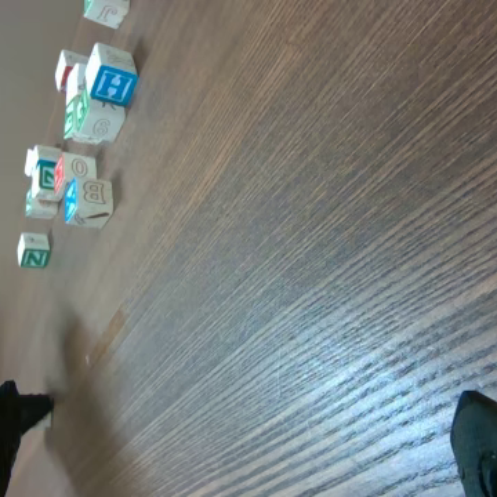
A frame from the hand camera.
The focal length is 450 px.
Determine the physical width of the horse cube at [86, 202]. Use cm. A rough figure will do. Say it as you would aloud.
four centimetres
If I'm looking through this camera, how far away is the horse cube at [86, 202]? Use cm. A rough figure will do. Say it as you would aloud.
thirty-five centimetres
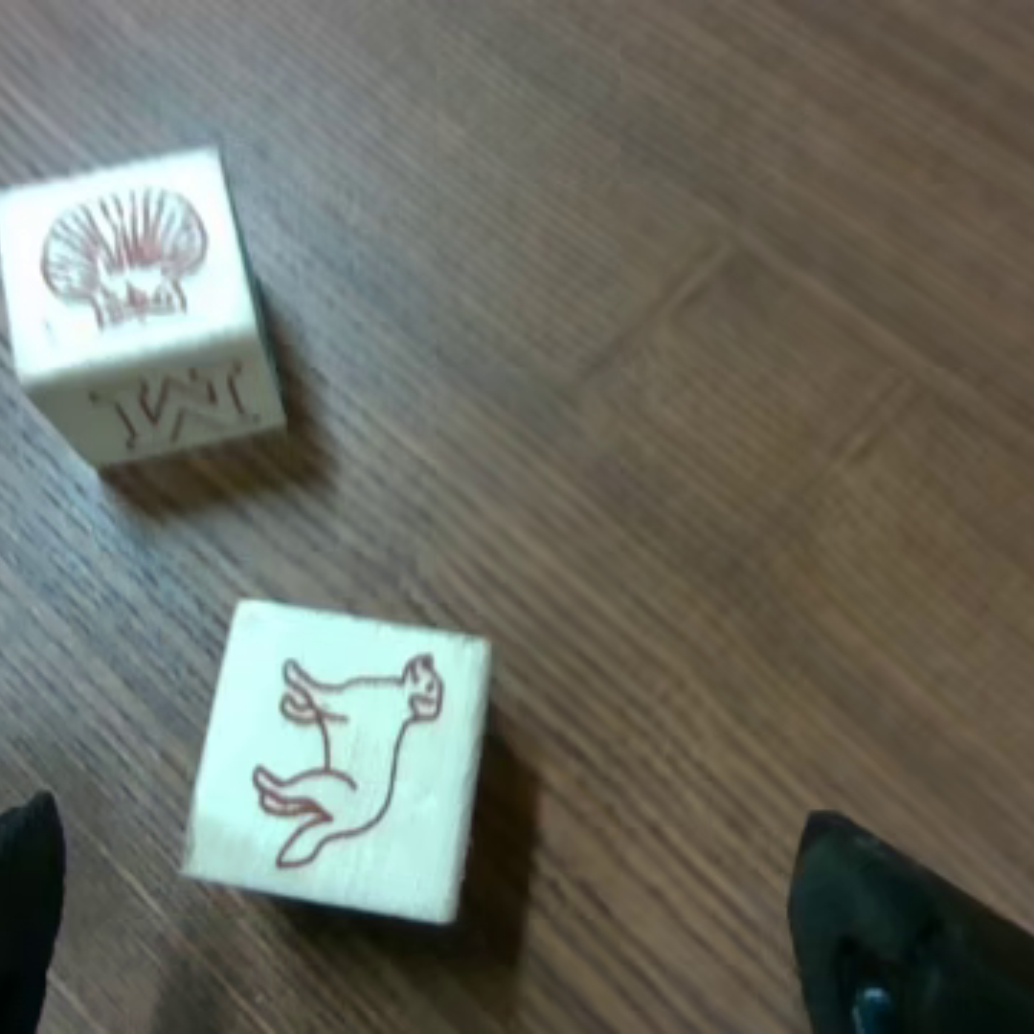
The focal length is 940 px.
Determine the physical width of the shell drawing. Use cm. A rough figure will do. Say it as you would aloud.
two centimetres
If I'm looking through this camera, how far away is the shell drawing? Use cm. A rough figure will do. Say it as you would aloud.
twelve centimetres
